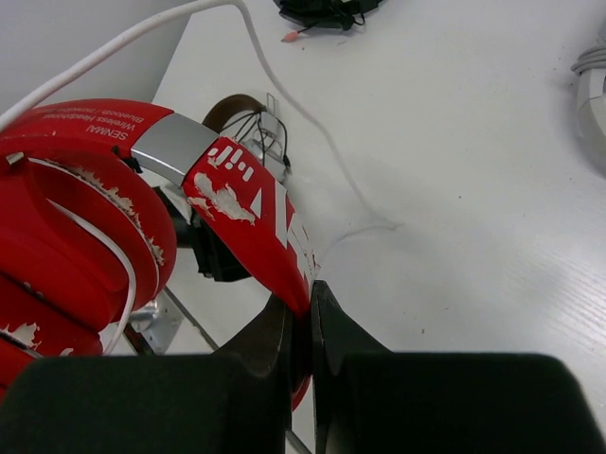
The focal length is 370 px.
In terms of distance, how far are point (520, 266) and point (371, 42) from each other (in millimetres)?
330

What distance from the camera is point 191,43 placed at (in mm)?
683

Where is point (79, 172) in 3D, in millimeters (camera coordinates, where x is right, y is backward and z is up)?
(-81, -130, 21)

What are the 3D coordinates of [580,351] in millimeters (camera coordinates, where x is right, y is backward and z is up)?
(243, -330, -107)

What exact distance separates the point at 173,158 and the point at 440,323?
37.1 centimetres

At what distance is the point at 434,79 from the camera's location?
1.417ft

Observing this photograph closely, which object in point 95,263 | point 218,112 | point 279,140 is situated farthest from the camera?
point 218,112

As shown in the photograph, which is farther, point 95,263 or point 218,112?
point 218,112

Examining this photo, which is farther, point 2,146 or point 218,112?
point 218,112

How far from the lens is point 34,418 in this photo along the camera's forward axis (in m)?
0.030

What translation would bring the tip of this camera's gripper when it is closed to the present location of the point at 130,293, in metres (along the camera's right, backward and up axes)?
(-0.074, -0.010, -0.005)

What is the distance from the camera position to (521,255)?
1.194 feet

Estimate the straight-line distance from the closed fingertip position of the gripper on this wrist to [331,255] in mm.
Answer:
328

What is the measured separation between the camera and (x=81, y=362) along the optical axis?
0.109 feet

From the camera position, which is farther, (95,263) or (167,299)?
(167,299)

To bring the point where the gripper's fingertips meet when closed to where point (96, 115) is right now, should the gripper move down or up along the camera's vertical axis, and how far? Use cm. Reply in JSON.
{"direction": "up", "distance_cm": 5.1}

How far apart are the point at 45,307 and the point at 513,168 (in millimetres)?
400

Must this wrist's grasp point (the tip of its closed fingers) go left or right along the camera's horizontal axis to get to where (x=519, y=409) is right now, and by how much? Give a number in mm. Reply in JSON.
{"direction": "right", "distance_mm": 20}

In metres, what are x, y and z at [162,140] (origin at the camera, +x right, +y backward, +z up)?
(-0.036, -0.091, 0.022)

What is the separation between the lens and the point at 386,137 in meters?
0.455

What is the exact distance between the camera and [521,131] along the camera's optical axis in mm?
377

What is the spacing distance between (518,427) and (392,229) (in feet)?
1.367

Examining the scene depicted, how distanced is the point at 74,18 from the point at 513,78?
721mm

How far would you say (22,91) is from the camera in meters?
0.664

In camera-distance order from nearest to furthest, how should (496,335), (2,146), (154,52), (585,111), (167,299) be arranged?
(2,146) < (585,111) < (496,335) < (167,299) < (154,52)

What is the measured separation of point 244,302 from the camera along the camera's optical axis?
541 mm

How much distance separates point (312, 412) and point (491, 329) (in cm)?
23.7
